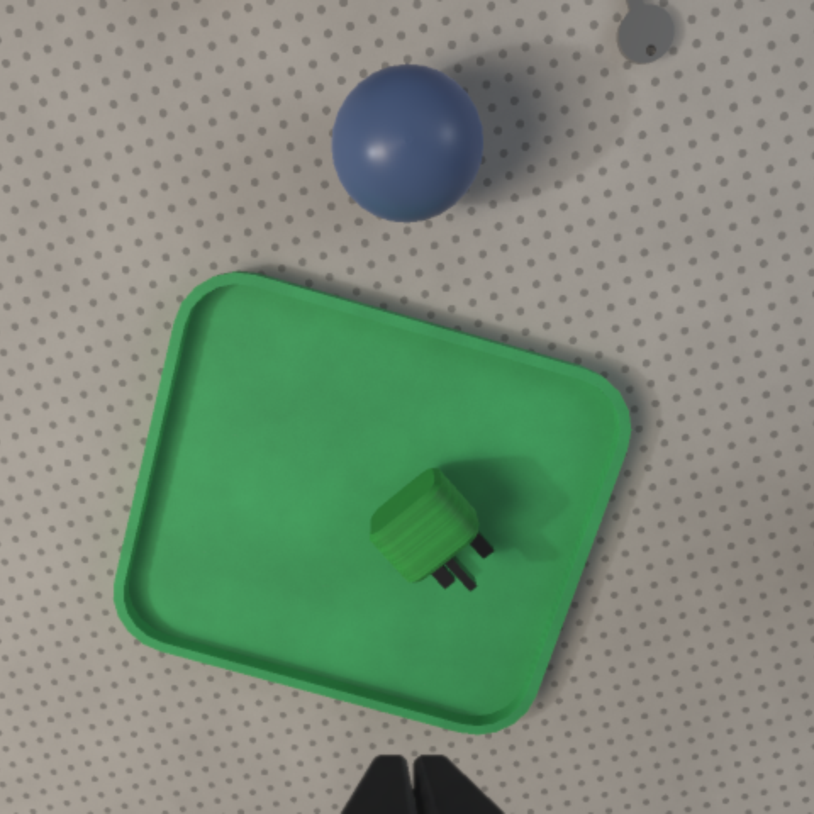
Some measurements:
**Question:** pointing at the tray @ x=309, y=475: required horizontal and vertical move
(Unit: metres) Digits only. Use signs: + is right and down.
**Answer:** -0.022, -0.020

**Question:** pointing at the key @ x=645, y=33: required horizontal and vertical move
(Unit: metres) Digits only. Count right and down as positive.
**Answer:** 0.110, -0.196

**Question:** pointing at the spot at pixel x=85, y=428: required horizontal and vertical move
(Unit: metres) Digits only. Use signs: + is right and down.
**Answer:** -0.122, -0.041

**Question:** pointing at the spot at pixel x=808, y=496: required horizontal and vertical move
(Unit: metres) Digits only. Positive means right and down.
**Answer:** 0.197, -0.011

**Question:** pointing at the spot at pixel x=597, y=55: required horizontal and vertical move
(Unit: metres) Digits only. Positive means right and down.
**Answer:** 0.093, -0.190

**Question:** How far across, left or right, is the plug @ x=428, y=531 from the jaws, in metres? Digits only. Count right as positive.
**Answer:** 0.027

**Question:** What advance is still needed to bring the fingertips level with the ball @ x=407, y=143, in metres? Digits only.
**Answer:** 0.175

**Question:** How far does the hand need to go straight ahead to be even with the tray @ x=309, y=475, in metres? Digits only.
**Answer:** 0.260

